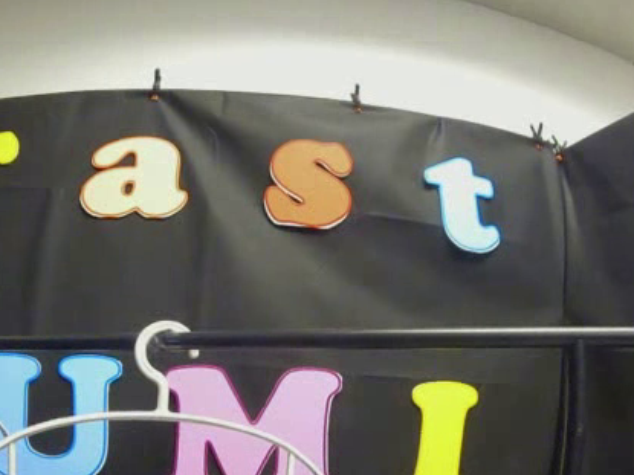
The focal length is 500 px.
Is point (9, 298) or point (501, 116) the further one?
point (501, 116)

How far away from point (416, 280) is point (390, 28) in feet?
3.791

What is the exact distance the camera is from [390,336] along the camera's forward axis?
1.268 feet

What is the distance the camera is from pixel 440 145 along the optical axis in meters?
1.277

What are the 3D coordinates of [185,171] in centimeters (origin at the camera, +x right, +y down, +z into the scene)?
(-29.0, -17.9, 107.8)

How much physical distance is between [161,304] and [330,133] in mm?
632

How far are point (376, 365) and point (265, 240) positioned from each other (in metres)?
0.382

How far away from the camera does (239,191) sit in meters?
1.088

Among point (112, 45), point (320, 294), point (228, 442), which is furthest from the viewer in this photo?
point (112, 45)

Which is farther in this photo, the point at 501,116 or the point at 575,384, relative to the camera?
the point at 501,116

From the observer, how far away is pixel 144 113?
1.127 m

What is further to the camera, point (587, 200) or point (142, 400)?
point (587, 200)

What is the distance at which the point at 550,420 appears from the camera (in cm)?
101.2

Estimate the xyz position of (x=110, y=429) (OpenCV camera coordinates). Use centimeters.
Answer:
(-38.6, 39.7, 78.1)

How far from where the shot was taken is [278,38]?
56.98 inches

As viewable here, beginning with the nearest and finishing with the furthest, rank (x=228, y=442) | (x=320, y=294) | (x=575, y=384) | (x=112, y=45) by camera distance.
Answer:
(x=575, y=384), (x=228, y=442), (x=320, y=294), (x=112, y=45)

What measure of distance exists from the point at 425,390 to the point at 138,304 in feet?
2.073

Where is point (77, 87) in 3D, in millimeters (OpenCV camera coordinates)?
(-604, -498, 1147)

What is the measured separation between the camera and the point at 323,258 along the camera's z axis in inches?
41.78

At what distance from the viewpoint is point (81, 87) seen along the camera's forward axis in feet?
3.770

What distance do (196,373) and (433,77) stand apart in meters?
1.270

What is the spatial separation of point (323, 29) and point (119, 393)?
1.418m

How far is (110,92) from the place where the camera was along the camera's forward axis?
1.125 m
